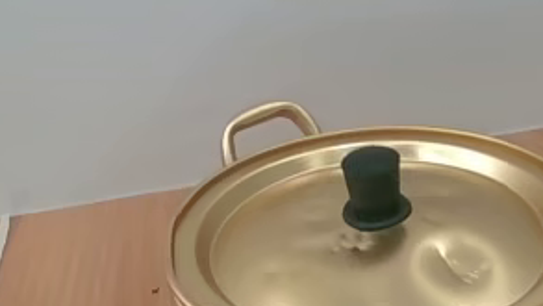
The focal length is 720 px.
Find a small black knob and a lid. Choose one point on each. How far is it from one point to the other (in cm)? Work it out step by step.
Small black knob: at (378, 204), depth ~ 27.7 cm
Lid: at (378, 245), depth ~ 27.1 cm
Gap in the image plane ~ 1.5 cm
Depth gap = 27.7 - 27.1 = 0.6 cm
Total distance = sqrt(gap in the image plane**2 + depth gap**2) = sqrt(1.5**2 + 0.6**2) = 1.6 cm
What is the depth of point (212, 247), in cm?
29.9
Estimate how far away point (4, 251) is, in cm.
45.5
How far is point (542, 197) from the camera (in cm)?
29.5
